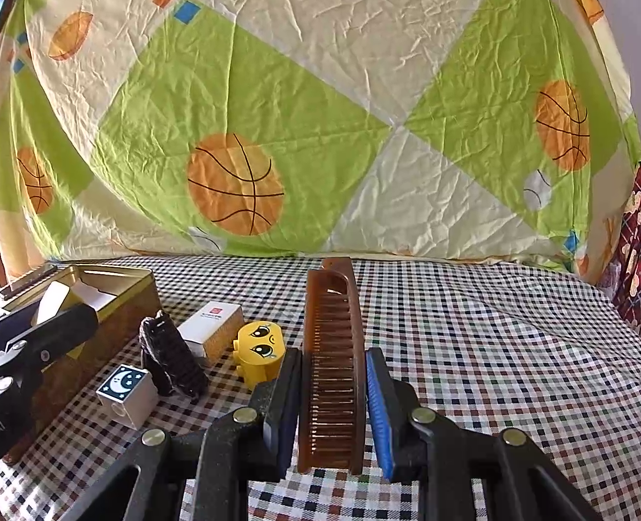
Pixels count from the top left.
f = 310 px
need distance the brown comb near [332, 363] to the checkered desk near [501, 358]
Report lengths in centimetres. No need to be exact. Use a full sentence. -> A straight line from the brown comb near [332, 363] to the checkered desk near [501, 358] would be 22 centimetres long.
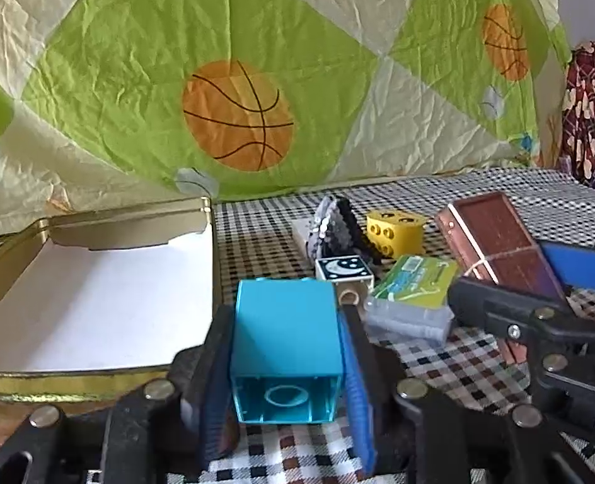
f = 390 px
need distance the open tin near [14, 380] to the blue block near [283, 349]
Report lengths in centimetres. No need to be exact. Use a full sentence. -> A straight line from the open tin near [14, 380] to the blue block near [283, 349] would be 10 centimetres long.
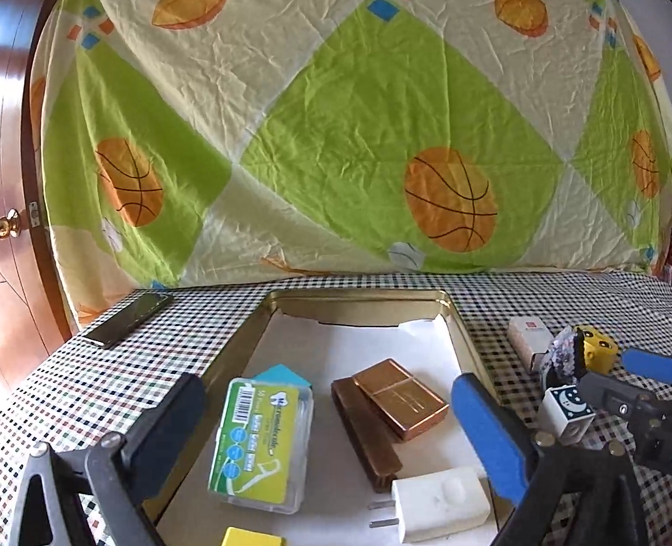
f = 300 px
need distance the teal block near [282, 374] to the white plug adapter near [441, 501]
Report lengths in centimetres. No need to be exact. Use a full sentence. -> A straight line from the teal block near [282, 374] to the white plug adapter near [441, 501] would be 14 centimetres long.
